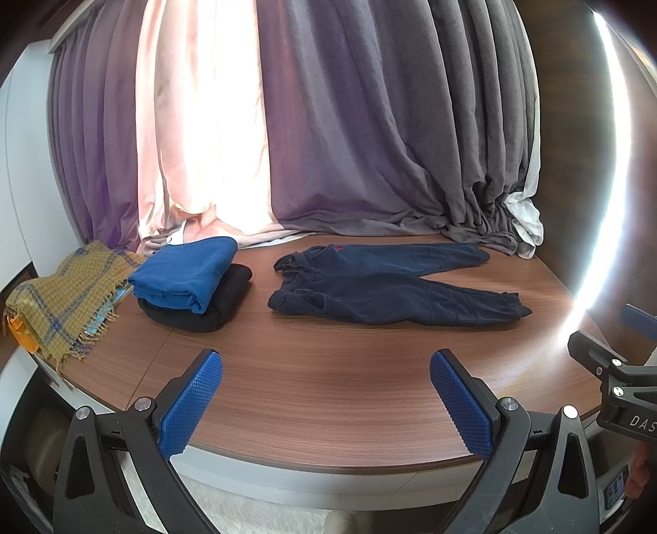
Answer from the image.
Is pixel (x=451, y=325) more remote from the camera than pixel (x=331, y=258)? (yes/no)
no

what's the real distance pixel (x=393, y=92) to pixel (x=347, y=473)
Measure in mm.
roughly 777 millimeters

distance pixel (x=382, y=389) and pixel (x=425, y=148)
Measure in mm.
roughly 562 millimeters

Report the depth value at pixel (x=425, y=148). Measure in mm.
roughly 551 millimeters

